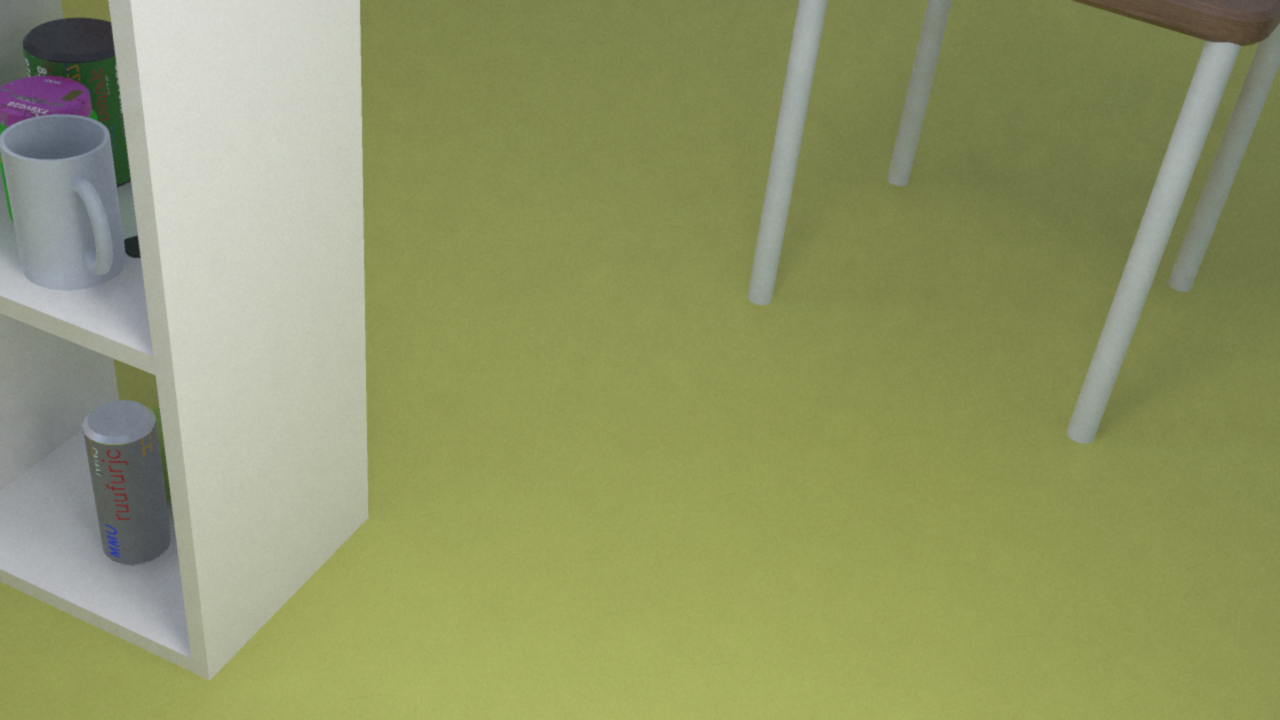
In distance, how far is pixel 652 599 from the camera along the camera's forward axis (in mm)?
1174

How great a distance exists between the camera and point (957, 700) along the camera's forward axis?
1.12 m

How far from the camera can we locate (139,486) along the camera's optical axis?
1.08 metres

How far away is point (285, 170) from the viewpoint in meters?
0.93

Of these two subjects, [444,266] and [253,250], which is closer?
[253,250]

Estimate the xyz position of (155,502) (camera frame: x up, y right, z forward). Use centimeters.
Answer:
(-11.3, -38.3, 109.9)

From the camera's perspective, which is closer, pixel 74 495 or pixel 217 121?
pixel 217 121

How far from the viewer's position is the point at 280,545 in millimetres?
1090

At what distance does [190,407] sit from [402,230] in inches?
28.49

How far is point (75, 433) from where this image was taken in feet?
4.08

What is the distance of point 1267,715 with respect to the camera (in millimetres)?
1138

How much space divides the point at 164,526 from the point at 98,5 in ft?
3.96

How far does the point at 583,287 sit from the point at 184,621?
24.66 inches

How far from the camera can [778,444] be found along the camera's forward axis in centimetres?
136.3

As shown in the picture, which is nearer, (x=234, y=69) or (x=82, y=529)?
(x=234, y=69)

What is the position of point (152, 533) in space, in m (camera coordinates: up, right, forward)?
(-0.139, -0.390, 1.111)

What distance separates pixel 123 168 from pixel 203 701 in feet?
1.33

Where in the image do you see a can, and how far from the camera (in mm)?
(127, 481), 1069 mm
